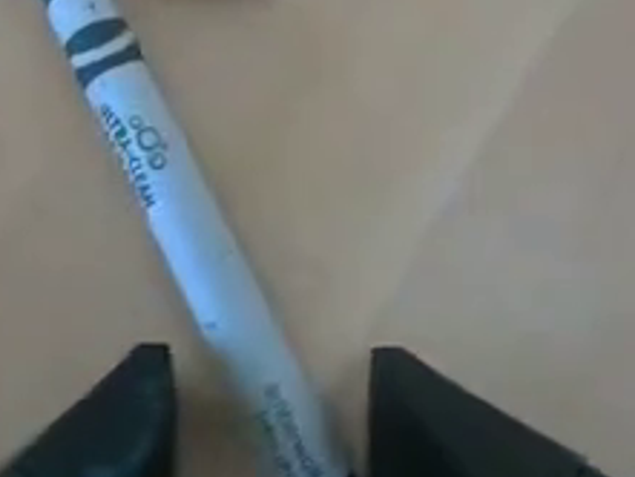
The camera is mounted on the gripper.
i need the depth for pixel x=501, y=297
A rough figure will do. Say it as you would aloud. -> Four inches
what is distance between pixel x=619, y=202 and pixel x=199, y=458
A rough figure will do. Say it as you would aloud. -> Two inches
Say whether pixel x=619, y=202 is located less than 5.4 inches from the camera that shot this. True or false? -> True
